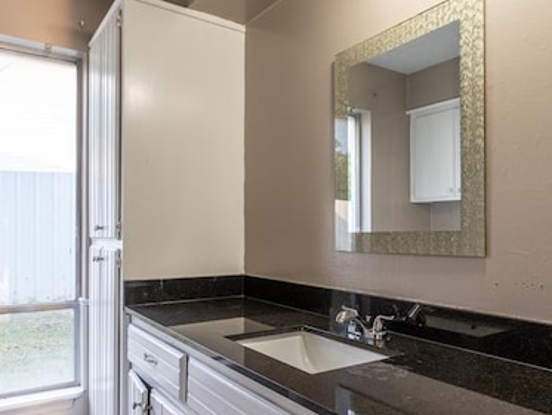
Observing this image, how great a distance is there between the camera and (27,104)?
8.29ft

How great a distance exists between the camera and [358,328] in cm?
145

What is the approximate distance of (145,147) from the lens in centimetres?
203

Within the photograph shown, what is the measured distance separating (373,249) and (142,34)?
1385 mm

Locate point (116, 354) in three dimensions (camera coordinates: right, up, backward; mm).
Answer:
(-709, -655, -1967)

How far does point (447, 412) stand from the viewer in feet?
2.62

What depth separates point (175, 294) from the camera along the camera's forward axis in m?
2.07

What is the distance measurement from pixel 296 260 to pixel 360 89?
2.45 feet

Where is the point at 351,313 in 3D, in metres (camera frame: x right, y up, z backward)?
(0.24, -0.34, -1.43)

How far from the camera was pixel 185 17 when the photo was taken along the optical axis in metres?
2.17

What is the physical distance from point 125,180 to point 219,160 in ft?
1.61

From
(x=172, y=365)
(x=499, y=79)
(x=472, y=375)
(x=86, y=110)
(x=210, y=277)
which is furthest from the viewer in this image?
(x=86, y=110)

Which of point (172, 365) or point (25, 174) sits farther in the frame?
point (25, 174)

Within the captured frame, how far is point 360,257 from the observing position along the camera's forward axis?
1636 mm

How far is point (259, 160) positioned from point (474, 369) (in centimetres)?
142

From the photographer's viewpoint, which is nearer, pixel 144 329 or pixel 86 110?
pixel 144 329

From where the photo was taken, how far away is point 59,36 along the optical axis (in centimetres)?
255

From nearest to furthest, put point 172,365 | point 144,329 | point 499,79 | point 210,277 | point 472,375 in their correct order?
point 472,375
point 499,79
point 172,365
point 144,329
point 210,277

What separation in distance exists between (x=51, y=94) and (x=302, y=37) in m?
1.54

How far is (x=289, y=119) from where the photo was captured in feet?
6.63

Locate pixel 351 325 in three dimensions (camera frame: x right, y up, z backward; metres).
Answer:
(0.25, -0.39, -1.49)

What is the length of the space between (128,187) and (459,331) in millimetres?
1432

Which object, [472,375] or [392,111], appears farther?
[392,111]
